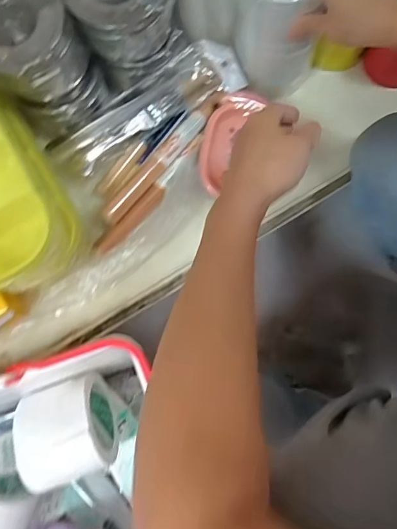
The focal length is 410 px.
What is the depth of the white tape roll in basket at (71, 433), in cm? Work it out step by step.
Endpoints: (14, 452), (116, 414)
Real size ≈ 13.8 cm
Size in pixels = √((116 − 14)² + (452 − 414)²) = 109 px
Depth = focal length × real size ÷ size in pixels = 410 × 13.8 ÷ 109 = 51.9 cm
